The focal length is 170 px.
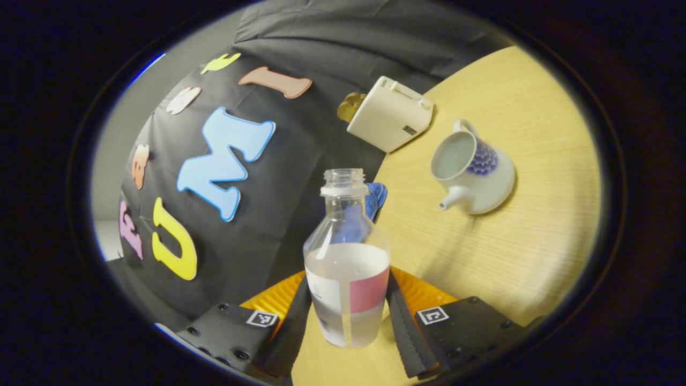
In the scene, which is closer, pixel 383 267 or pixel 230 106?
pixel 383 267

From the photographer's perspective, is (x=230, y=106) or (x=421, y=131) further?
(x=230, y=106)

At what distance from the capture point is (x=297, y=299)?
0.091 m

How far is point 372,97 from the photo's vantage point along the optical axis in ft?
0.991

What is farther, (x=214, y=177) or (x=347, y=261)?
(x=214, y=177)

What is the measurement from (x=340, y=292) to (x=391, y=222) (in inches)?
10.90

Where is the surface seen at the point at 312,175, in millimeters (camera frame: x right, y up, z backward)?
(-96, 76, -513)

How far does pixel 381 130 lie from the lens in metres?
0.406

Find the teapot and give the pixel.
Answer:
(474, 173)

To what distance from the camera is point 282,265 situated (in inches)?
19.55

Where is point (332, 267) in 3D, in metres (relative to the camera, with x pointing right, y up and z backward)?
(-0.007, -0.048, -0.096)

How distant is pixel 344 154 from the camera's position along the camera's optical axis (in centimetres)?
53.4

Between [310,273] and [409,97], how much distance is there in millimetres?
411

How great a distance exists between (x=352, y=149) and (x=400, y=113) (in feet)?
0.788

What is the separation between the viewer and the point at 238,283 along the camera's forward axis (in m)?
0.459

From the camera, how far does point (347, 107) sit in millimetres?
392

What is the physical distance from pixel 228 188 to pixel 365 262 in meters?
0.531

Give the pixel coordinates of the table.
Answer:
(514, 257)

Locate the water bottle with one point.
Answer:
(347,268)

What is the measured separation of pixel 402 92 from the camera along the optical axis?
30.1cm
